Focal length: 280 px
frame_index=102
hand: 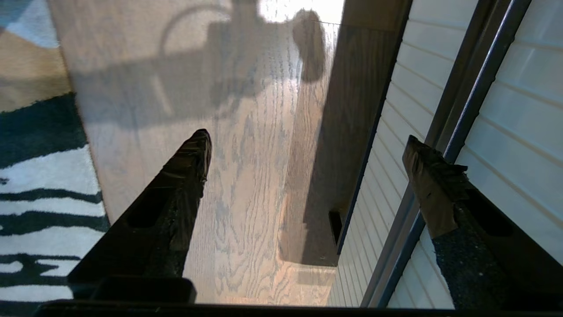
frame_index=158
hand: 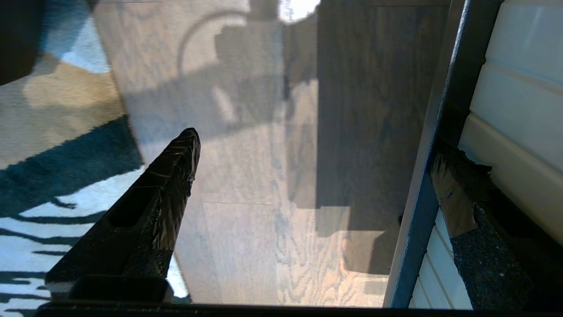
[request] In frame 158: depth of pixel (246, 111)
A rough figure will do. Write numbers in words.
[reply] forty-one centimetres
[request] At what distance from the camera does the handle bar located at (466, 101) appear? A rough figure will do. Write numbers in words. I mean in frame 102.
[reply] seventeen centimetres
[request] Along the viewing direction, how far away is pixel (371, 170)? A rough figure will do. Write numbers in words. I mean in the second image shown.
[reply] forty-four centimetres
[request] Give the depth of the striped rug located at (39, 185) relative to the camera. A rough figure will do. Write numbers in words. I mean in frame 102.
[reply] fifty-one centimetres
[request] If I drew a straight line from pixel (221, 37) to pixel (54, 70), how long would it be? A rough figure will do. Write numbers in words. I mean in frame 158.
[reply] twenty-five centimetres
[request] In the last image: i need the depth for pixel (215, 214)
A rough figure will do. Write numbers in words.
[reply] fifty-one centimetres
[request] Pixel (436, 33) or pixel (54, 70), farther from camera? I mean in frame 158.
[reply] pixel (54, 70)
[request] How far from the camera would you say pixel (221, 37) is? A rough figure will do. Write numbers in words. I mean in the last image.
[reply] thirty-six centimetres
